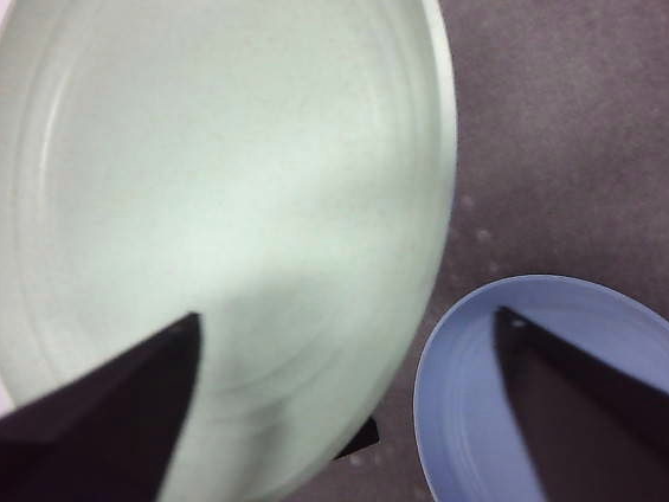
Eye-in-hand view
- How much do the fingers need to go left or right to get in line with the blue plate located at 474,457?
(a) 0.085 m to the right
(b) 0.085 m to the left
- (a) 0.085 m to the right
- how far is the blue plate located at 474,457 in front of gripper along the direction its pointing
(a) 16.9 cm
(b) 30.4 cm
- (a) 16.9 cm
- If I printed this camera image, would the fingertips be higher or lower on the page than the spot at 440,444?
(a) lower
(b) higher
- (b) higher
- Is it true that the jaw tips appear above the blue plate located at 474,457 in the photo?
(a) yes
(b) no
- (a) yes
